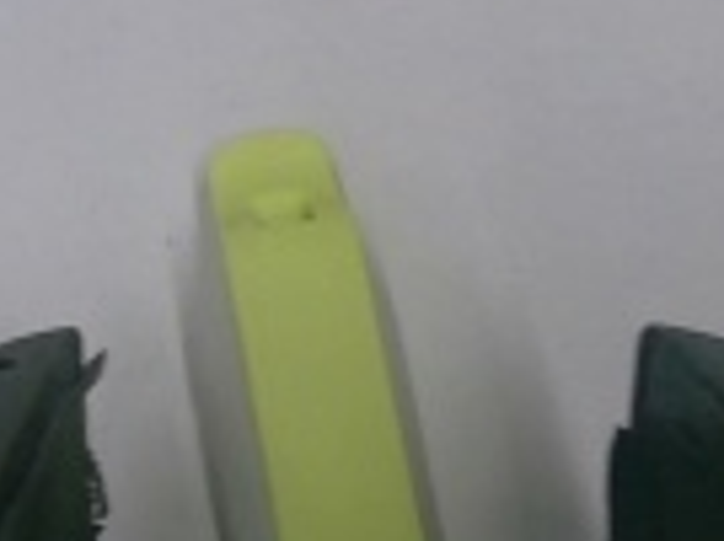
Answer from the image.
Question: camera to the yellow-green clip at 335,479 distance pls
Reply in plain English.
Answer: The camera is 10.5 cm from the yellow-green clip at 335,479.

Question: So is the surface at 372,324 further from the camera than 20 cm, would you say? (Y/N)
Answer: N

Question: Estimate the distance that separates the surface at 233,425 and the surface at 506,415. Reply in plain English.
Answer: That's roughly 2.8 cm.

